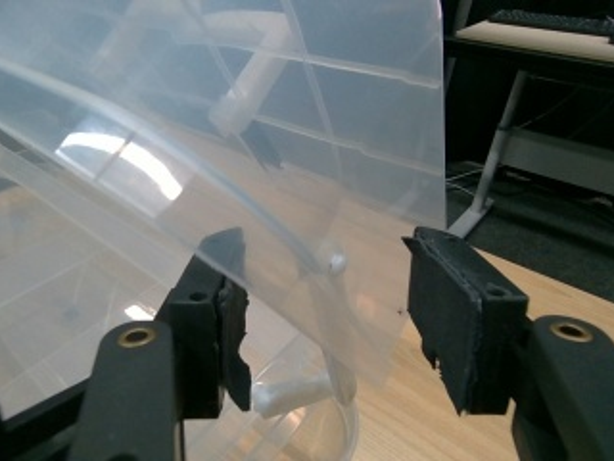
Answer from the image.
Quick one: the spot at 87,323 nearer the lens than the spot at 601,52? yep
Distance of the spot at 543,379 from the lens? The spot at 543,379 lies at roughly 66 mm from the camera.
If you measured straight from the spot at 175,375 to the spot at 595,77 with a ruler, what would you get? distance from the spot at 175,375 to the spot at 595,77 is roughly 1130 mm
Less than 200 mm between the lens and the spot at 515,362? yep
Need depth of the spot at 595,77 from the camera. The z-distance from the camera to the spot at 595,77 is 919 mm.
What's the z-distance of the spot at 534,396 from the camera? The distance between the lens and the spot at 534,396 is 71 mm.
